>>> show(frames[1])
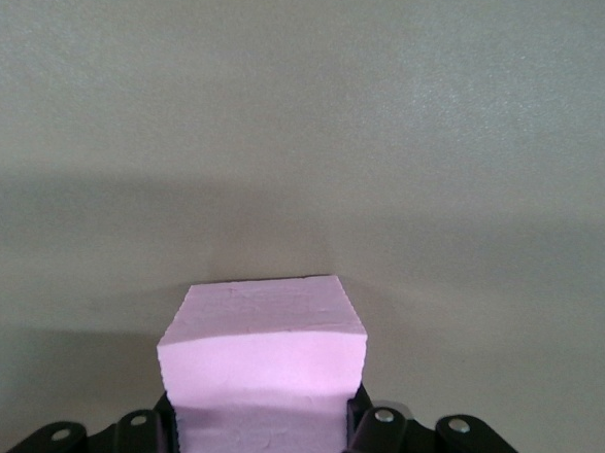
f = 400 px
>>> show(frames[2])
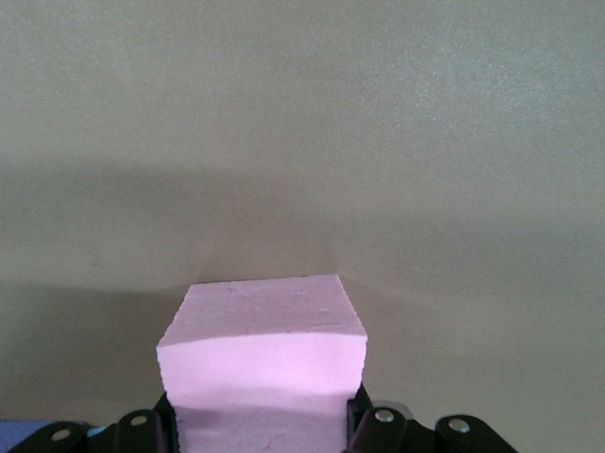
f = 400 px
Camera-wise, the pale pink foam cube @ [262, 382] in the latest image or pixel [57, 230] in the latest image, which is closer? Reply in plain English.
The pale pink foam cube @ [262, 382] in the latest image, I think.
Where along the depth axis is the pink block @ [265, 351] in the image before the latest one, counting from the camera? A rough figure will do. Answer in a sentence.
The camera is 11 cm from the pink block @ [265, 351] in the image before the latest one.
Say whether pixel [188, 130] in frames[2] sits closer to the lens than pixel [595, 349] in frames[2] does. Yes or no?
yes
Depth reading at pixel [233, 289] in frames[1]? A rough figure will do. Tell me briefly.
It's 16 cm away.
